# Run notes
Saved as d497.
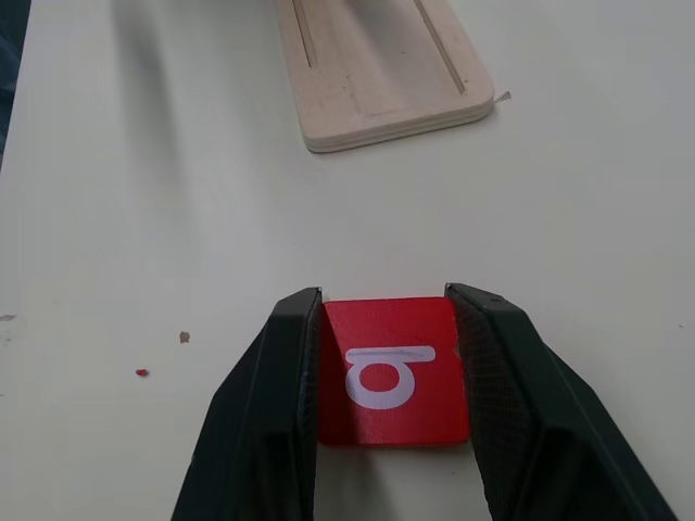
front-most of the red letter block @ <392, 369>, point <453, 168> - the red letter block @ <392, 369>
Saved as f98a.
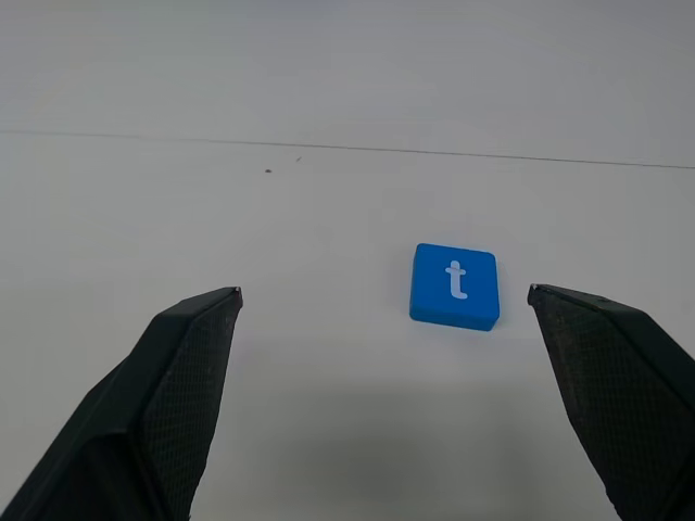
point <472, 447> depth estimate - 4.6 inches
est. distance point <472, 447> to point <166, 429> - 3.4 inches
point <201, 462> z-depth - 3.0 inches
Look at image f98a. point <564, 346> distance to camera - 3.5 inches
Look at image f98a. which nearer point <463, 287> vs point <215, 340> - point <215, 340>
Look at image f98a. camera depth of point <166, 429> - 2.5 inches
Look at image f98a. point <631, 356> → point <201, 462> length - 2.9 inches
